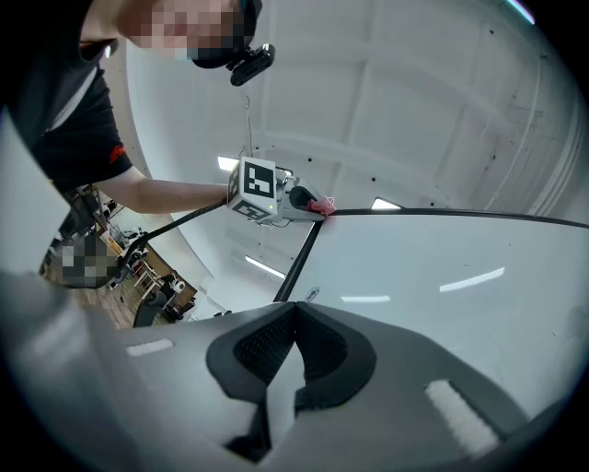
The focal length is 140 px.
**Question:** Compute the depth of the point at [180, 180] in camera coordinates. A rough figure will do. Spell it out.
**Answer:** Two hundred sixty-one centimetres

**Question:** Compute the depth of the point at [306, 168] in camera coordinates. A rough figure will do. Spell it out.
**Answer:** Two hundred thirty-four centimetres

**Question:** Compute the depth of the point at [223, 154] in camera coordinates. A rough figure will do. Spell it out.
**Answer:** Two hundred sixty-seven centimetres

